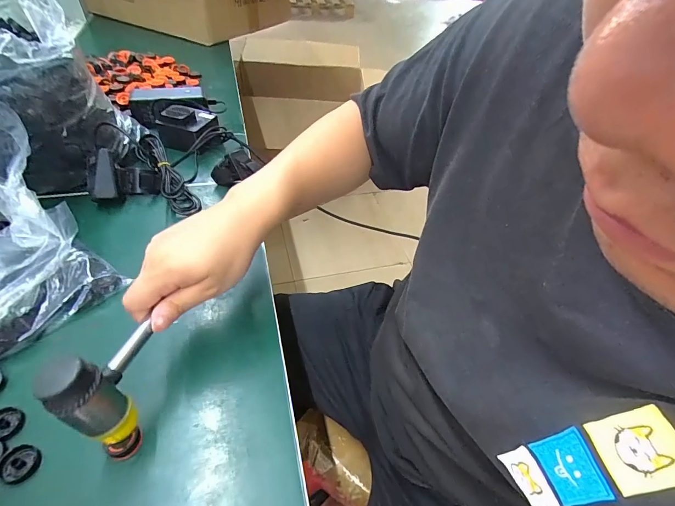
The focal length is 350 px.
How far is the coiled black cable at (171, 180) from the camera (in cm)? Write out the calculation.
Endpoints: (142, 138), (192, 215)
Physical span ≈ 13.6 cm
Apparent span = √((192 − 142)² + (215 − 138)²) = 92 px
Distance from the camera = focal length × physical span ÷ apparent span = 350 × 13.6 ÷ 92 = 51.7 cm
